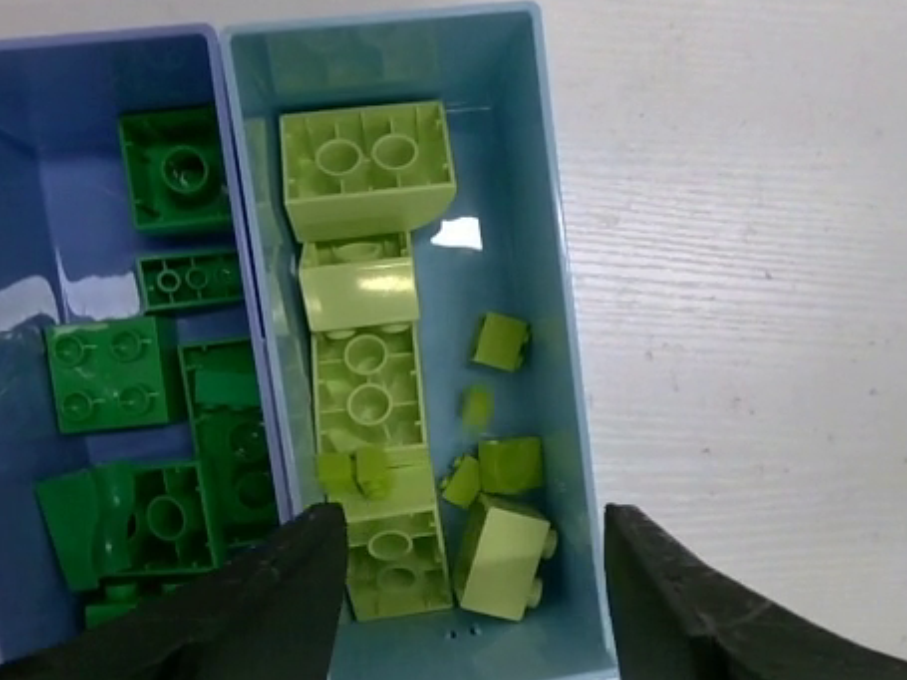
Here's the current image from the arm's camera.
Under 8 cm from my fingertips to the blue bin located at (x=491, y=256)?
A. No
B. Yes

A

